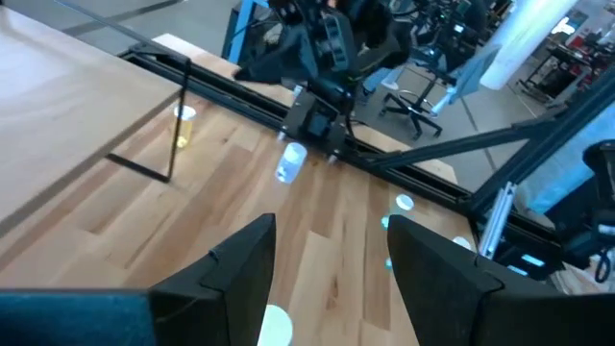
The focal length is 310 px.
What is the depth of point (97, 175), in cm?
38.9
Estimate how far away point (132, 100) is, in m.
0.29
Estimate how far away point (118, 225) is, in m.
0.35
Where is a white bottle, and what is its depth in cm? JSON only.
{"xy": [295, 153], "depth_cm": 48.1}
